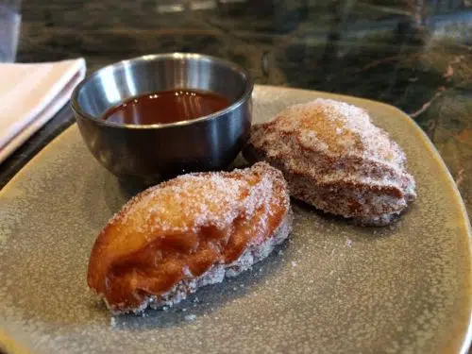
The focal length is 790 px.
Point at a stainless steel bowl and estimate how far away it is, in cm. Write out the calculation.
Location: (163, 138)
Edge pixels: (76, 121), (250, 111)
Size in pixels = √((250 − 76)² + (121 − 111)²) = 174 px
Actual size ≈ 7.1 cm
Depth = focal length × actual size ÷ size in pixels = 790 × 7.1 ÷ 174 = 32.2 cm
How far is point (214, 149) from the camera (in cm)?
32.3
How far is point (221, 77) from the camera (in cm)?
36.0
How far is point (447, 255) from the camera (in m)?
0.284
